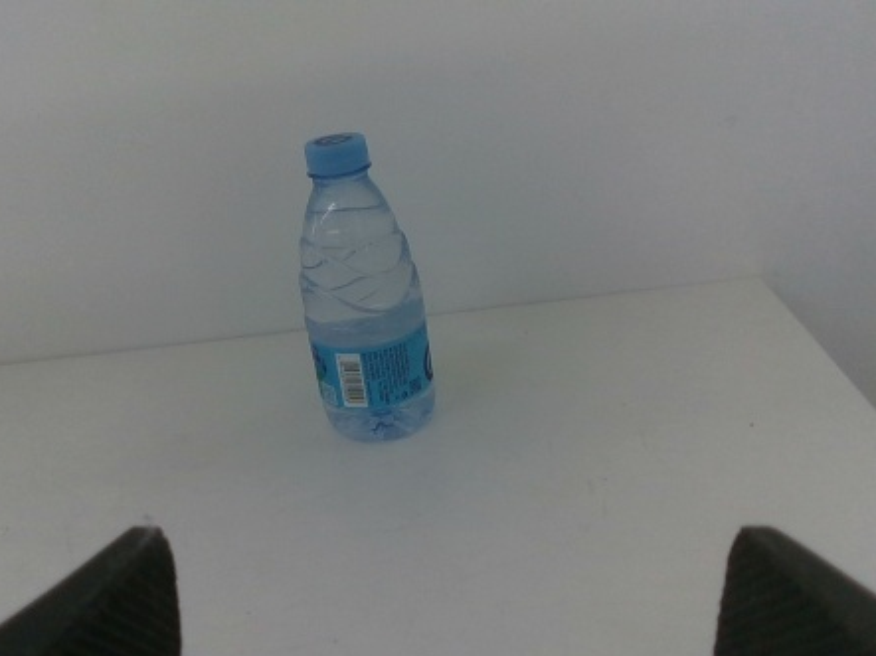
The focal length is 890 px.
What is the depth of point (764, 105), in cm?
57.1
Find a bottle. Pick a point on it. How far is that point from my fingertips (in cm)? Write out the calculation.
Where the fingertips would meet: at (450, 593), depth ≈ 11.9 cm
Bottle: at (358, 275), depth ≈ 45.2 cm
Forward = object depth - fingertip depth = 45.2 - 11.9 = 33.3 cm
Right of the fingertips ≈ -2.8 cm
Down from the fingertips ≈ -7.2 cm
Total distance = sqrt(forward^2 + right^2 + down^2) = sqrt(33.3^2 + (-2.8)^2 + (-7.2)^2) = 34.2 cm
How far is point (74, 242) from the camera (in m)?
0.639
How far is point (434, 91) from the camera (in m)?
0.576
